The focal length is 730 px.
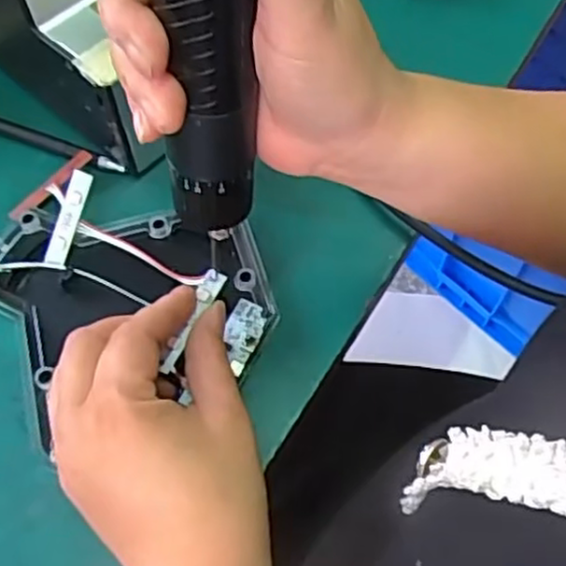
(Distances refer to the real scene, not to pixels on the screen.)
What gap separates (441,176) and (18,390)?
231mm

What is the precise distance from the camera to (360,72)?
246 millimetres

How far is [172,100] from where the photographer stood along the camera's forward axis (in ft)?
0.813

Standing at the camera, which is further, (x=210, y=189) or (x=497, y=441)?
(x=210, y=189)

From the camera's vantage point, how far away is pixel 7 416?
0.371 metres

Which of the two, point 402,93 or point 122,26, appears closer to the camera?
point 122,26

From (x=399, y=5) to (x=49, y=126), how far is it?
26.1 centimetres

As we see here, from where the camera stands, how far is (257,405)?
1.204 feet

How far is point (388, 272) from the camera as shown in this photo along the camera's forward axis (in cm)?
40.0

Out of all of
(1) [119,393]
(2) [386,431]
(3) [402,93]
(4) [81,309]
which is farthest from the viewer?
(2) [386,431]

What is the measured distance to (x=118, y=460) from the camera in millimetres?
285

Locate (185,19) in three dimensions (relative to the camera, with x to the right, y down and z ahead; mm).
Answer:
(-31, -84, 229)

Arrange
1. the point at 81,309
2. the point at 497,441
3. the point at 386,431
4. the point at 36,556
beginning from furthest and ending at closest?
the point at 386,431 > the point at 81,309 > the point at 36,556 > the point at 497,441

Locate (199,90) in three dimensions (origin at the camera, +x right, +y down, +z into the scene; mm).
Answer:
(-29, -67, 251)

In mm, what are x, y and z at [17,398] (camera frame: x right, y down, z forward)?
(-127, 54, 374)

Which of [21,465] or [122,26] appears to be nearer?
[122,26]

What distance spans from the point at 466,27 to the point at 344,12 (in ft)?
1.121

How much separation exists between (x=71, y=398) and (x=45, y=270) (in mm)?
115

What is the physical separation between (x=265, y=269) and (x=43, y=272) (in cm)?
11.6

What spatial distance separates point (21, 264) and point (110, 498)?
15.7cm

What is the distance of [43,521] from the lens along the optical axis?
35.3 centimetres

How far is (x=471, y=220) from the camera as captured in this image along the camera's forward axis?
30.9 cm

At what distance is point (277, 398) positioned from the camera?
36.9 cm
